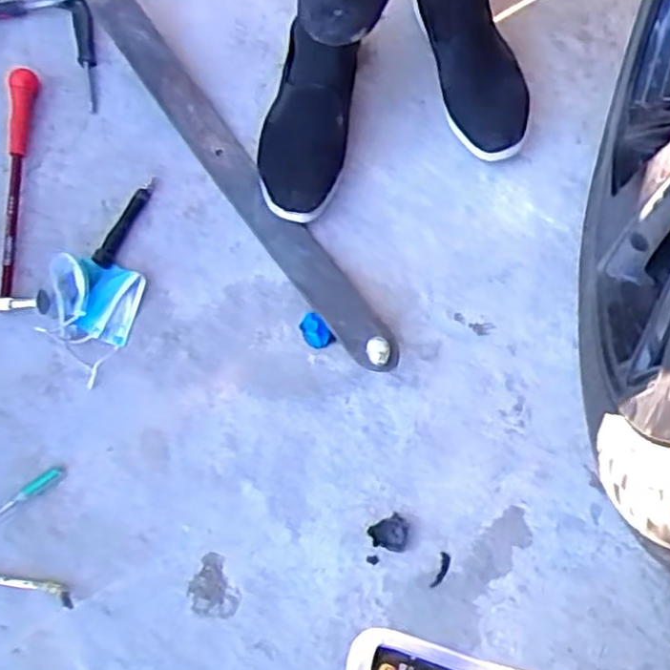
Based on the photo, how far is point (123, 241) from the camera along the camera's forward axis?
2.658 feet

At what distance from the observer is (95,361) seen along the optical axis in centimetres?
77.9

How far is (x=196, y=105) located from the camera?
84.3 centimetres

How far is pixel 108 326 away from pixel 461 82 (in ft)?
1.558

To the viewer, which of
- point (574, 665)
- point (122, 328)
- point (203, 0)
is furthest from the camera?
point (203, 0)

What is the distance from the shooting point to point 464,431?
0.745 metres

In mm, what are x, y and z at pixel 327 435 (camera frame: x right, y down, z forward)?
(-7, 105, 748)

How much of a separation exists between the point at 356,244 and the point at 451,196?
0.400ft

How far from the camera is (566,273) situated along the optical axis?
0.779 metres

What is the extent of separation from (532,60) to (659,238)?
342 mm

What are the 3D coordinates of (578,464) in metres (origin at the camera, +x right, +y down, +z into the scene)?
(0.250, 0.133, 0.732)

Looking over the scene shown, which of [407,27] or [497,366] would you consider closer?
[497,366]

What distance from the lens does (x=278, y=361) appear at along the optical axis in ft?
2.515

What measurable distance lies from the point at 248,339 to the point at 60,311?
20.3 centimetres

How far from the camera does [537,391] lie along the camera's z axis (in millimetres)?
749

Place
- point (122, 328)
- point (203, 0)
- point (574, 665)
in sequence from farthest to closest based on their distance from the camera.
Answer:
point (203, 0)
point (122, 328)
point (574, 665)

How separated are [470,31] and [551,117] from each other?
13.8 cm

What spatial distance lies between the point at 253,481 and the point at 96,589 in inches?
7.38

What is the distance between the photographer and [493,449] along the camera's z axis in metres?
0.739

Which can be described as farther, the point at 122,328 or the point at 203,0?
the point at 203,0

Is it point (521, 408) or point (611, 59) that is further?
point (611, 59)

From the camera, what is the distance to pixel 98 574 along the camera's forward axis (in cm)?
73.6

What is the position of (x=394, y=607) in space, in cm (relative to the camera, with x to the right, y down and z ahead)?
(5.9, 26.9, 71.2)
